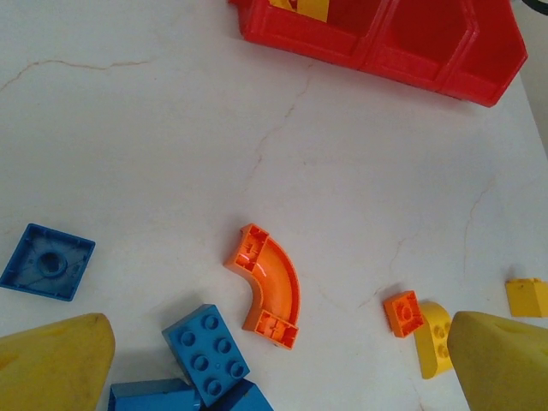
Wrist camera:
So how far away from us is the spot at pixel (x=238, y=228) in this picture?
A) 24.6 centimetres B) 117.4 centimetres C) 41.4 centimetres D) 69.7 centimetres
A) 24.6 centimetres
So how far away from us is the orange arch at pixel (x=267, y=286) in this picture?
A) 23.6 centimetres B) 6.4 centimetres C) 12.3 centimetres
A) 23.6 centimetres
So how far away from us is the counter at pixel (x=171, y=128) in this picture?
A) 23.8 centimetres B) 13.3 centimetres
A) 23.8 centimetres
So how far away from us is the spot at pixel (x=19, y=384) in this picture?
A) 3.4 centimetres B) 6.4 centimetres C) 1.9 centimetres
B) 6.4 centimetres
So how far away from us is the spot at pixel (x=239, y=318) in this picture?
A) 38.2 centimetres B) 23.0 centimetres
B) 23.0 centimetres
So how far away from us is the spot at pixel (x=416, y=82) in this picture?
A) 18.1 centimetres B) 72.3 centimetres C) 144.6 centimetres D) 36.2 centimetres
D) 36.2 centimetres
